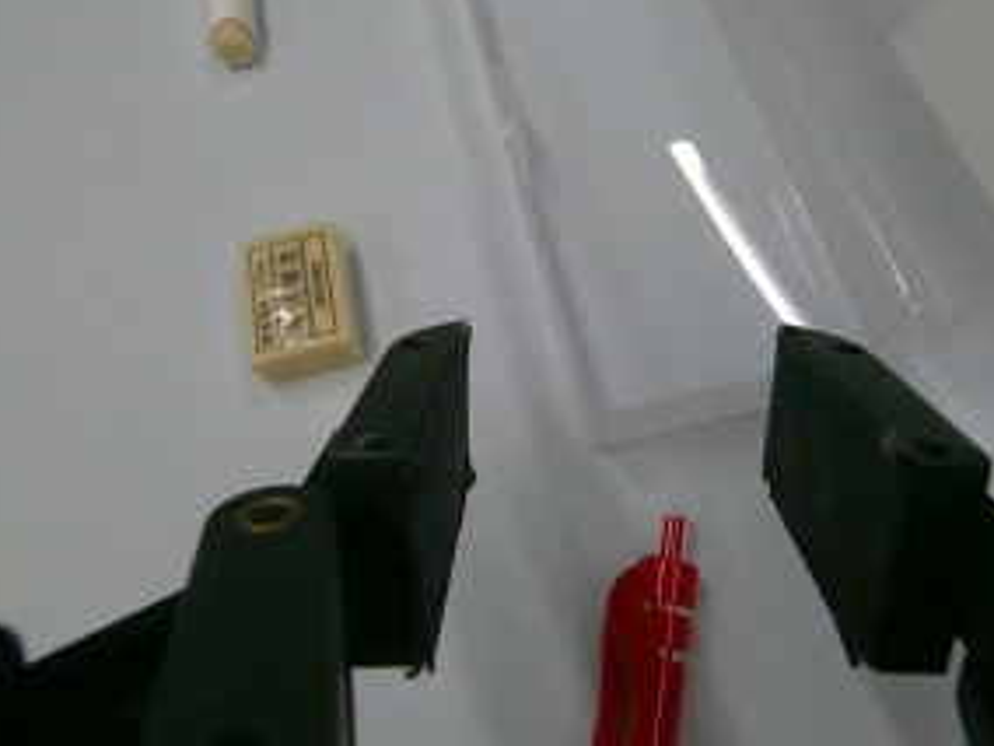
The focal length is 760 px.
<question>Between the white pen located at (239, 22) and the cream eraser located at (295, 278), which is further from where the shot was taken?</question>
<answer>white pen</answer>
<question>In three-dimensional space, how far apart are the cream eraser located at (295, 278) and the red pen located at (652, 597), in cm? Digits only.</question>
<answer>10.1</answer>
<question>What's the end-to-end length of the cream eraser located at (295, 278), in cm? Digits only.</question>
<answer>3.3</answer>
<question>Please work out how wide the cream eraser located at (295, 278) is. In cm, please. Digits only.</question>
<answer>2.3</answer>
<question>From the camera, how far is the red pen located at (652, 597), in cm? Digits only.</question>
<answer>14.2</answer>
